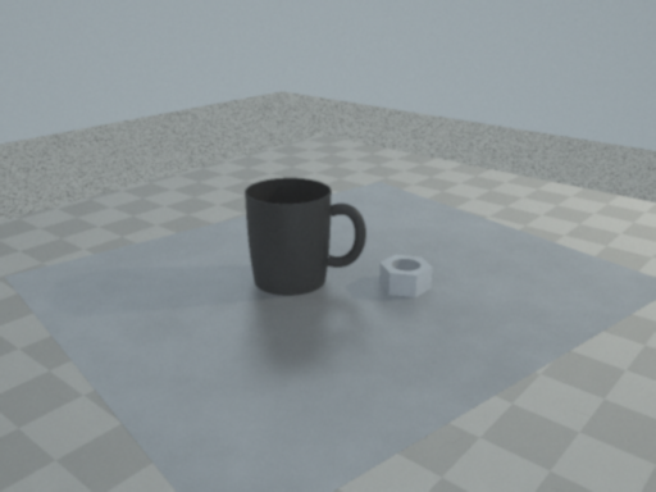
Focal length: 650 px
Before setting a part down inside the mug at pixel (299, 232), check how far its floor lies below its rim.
7.5 centimetres.
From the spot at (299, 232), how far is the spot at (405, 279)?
9.7 centimetres.
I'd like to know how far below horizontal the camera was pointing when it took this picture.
23°.
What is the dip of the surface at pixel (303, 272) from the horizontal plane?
85°.
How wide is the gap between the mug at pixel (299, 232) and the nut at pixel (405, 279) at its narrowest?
1.8 centimetres.
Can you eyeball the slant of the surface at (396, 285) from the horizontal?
90°.
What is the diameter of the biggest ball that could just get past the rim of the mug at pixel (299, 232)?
6.9 centimetres.
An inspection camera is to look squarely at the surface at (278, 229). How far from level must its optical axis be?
1°.
